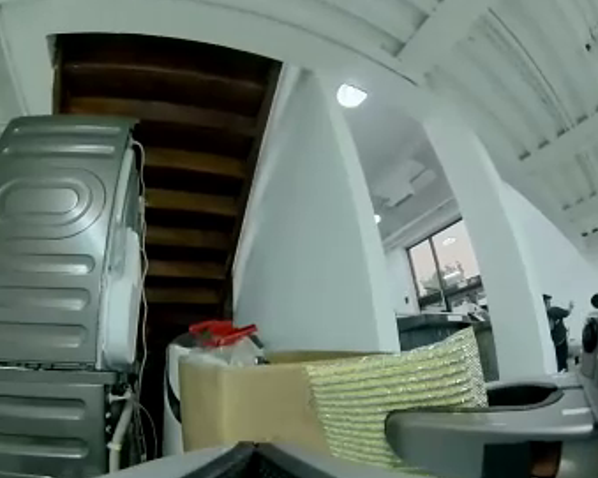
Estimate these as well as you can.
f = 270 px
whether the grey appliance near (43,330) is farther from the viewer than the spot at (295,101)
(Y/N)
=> N.
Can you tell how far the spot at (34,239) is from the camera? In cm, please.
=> 50.6 centimeters.
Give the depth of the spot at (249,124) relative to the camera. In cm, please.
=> 169.9 centimeters.
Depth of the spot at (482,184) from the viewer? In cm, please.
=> 142.3 centimeters.
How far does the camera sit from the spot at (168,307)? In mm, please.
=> 2119 millimeters.
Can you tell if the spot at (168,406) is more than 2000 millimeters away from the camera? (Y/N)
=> N.
